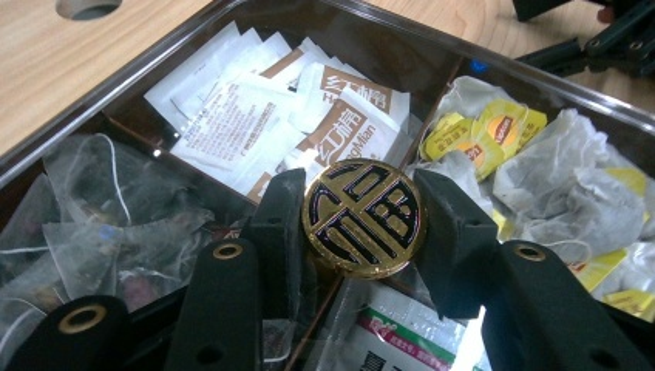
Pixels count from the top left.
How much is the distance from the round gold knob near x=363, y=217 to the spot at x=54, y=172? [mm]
121 millimeters
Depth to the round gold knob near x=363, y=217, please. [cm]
9 centimeters
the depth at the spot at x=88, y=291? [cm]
11 centimeters
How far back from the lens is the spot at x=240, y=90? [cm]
18 centimeters
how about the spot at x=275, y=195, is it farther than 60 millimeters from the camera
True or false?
true
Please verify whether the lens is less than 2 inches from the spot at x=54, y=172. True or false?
false
